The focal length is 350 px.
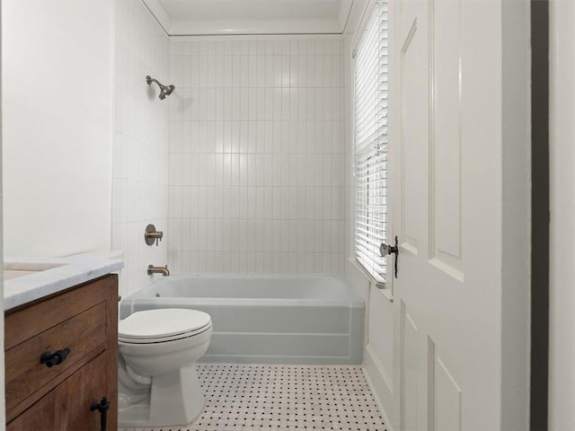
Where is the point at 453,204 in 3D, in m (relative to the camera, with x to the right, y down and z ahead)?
(0.32, -0.02, 0.67)

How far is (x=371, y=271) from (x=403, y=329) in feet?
2.66

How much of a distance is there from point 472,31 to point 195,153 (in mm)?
2626

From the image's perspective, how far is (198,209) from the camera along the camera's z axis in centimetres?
296

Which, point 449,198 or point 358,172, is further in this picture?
point 358,172

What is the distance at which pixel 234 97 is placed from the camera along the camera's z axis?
293 centimetres

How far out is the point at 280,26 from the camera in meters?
2.84

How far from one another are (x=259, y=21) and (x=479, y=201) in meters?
2.81

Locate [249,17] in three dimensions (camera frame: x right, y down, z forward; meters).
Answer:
(-0.31, -1.59, 2.80)

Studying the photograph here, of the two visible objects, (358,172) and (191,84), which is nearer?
(358,172)

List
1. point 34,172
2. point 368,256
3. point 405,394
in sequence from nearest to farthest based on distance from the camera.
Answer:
point 405,394 → point 34,172 → point 368,256

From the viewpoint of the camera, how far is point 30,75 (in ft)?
4.70

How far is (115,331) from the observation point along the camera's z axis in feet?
3.45

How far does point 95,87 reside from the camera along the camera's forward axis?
6.24ft

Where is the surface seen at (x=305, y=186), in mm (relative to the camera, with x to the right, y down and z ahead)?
(147, -245, 2936)

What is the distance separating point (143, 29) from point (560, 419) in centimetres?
287

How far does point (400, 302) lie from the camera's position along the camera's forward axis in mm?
1099

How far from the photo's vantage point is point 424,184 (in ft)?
2.76

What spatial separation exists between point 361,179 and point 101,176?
156cm

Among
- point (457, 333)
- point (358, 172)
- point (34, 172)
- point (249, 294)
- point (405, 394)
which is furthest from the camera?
point (249, 294)

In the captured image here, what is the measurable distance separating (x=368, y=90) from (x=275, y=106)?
1106 millimetres

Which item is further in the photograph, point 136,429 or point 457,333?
point 136,429

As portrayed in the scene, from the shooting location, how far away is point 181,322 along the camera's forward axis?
167 cm
